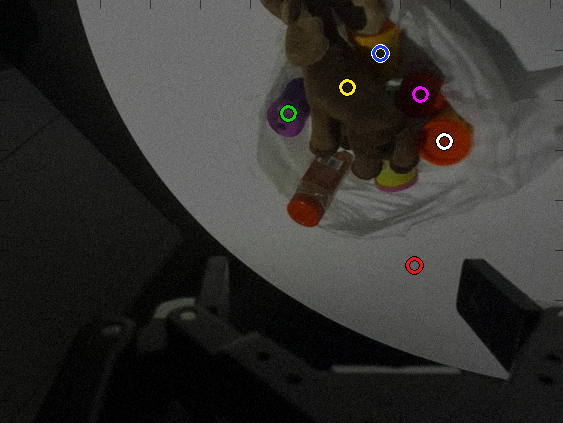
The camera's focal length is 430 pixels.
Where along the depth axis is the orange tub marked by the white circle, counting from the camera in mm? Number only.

414

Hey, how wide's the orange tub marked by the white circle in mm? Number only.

52

